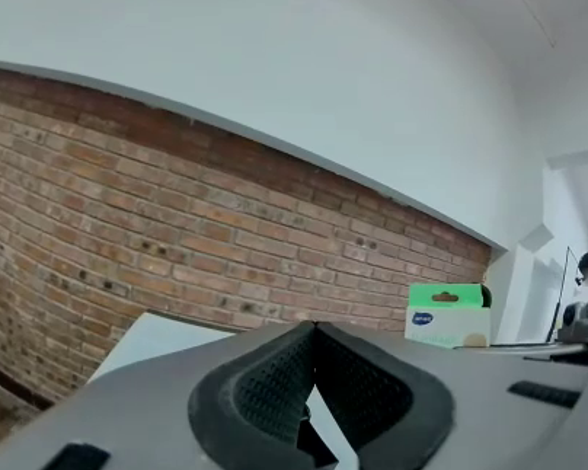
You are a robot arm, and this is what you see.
> From the camera, how far is the bandage box near column 446, row 313 (centimeters)? Just the number.
16.2
> Ranking the point at column 348, row 54 and the point at column 483, row 88 by distance from the camera, which comes out farther?
point at column 483, row 88
> does the point at column 146, row 131 exceed 110cm in distance from the camera
no
> Tell me how far into the scene the point at column 511, row 275 sits, measured from the camera. Report lengths in centimeters. Just the number.
107.3
> How much is the distance from the bandage box near column 446, row 313 to the point at column 213, row 127 (centimeters)? Just the number.
82.4
